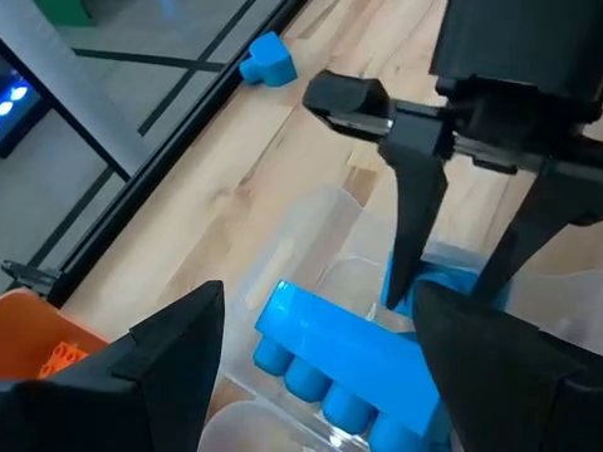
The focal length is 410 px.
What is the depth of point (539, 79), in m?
0.121
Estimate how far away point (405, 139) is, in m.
0.179
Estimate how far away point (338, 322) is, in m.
0.237
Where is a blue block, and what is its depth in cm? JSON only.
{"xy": [269, 68], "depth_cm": 46.3}
